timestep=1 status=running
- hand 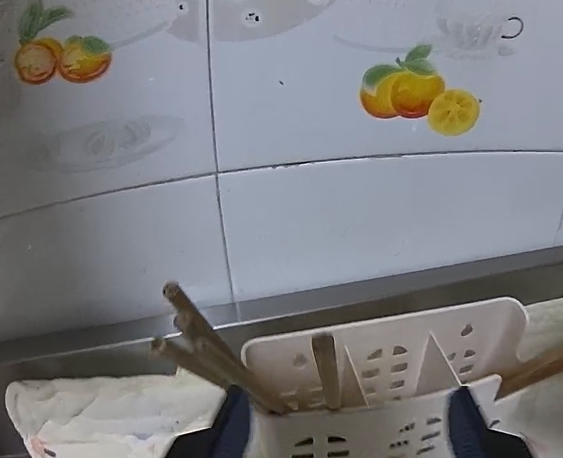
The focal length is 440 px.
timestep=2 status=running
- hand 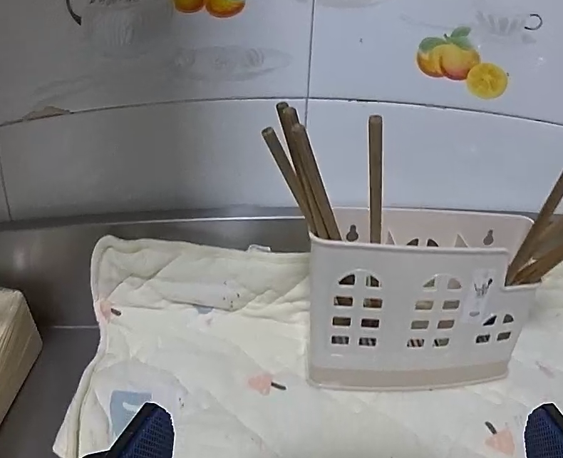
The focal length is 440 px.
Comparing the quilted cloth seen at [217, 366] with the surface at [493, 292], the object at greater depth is the quilted cloth seen at [217, 366].
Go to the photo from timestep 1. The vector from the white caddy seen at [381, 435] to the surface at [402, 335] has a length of 2.9 inches.
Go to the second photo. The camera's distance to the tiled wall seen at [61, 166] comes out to 16.2 inches.
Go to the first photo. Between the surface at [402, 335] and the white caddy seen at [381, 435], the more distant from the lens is the surface at [402, 335].
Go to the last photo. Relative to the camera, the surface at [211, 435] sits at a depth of 12.2 inches.
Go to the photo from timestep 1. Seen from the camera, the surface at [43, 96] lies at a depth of 9.6 inches.
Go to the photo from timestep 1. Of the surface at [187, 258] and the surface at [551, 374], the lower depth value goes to the surface at [551, 374].
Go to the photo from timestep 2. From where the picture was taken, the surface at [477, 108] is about 15.7 inches away.
